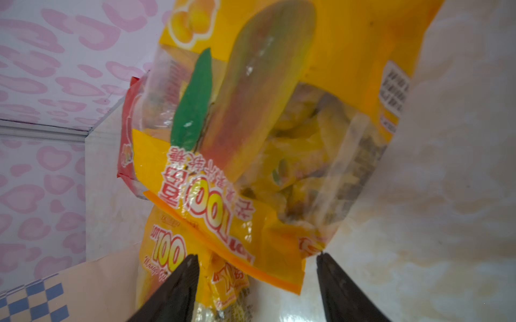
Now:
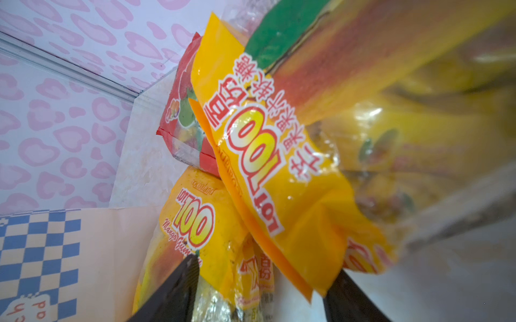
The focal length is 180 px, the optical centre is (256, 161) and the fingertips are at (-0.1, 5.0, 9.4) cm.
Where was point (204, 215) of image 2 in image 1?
[176, 245]
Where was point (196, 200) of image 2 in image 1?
[167, 234]
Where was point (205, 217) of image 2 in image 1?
[178, 246]
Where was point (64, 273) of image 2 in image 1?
out of view
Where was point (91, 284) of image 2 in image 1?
out of view
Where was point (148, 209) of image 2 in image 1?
[128, 251]
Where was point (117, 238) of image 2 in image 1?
[104, 288]
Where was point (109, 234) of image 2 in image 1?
[95, 287]
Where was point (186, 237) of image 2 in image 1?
[166, 267]
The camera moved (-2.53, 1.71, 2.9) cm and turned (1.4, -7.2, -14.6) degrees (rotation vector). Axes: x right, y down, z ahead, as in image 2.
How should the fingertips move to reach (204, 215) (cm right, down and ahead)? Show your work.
Same point in image 1: (176, 245)
Lens distortion: small, but non-square pixels can throw off triangulation
Estimated depth ≈ 13.0 cm
Right of the camera ≈ -3.8 cm
Down from the camera ≈ 3.6 cm
From the fingertips = (right, down, depth) − fingertips = (-3.8, 3.6, 13.0) − (-0.1, 5.0, 9.4) = (-3.7, -1.4, 3.6) cm
Is that point where the fingertips would close? no
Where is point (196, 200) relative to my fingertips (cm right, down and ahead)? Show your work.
Same point in image 1: (167, 234)
Lens distortion: small, but non-square pixels can throw off triangulation
Estimated depth ≈ 14.4 cm
Right of the camera ≈ -4.8 cm
Down from the camera ≈ 2.9 cm
From the fingertips = (right, down, depth) − fingertips = (-4.8, 2.9, 14.4) − (-0.1, 5.0, 9.4) = (-4.7, -2.1, 5.0) cm
Is that point where the fingertips would close? no
